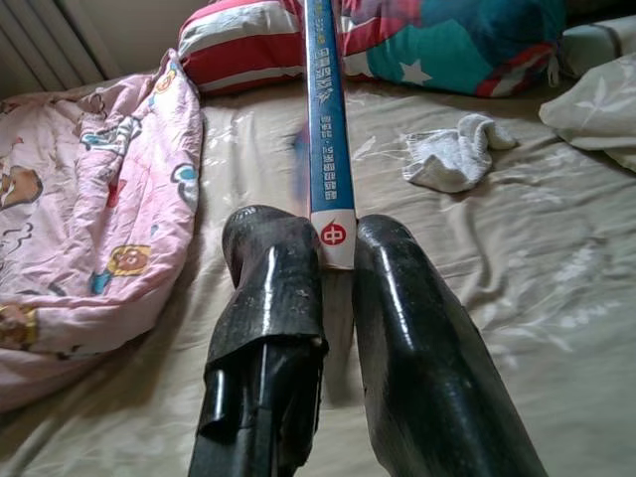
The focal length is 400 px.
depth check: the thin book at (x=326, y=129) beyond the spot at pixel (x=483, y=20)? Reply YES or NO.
NO
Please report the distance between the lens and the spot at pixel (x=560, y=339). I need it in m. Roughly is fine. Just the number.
0.40
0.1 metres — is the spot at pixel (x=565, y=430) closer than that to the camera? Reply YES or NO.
NO
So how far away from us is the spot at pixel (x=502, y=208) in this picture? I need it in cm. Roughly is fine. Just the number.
56
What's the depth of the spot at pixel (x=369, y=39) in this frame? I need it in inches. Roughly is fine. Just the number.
31
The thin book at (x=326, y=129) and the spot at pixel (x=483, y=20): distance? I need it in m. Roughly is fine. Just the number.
0.69
